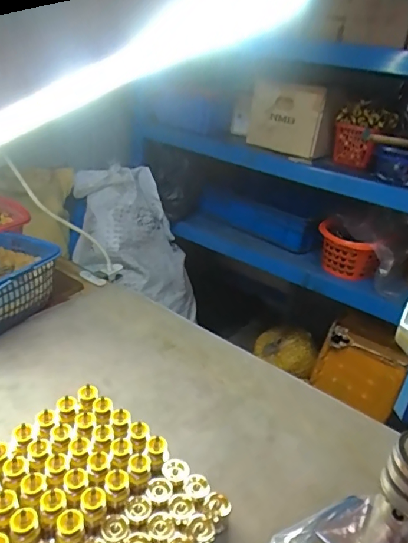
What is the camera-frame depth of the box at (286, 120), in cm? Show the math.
Edge pixels: (292, 83), (278, 152)
Physical span across the view ≈ 19.6 cm
Span in the image = sqrt((292 - 278)^2 + (152 - 83)^2) = 70 px
Focal length ≈ 430 px
Distance from the camera = focal length * physical span / span in the image = 430 * 19.6 / 70 = 120.4 cm
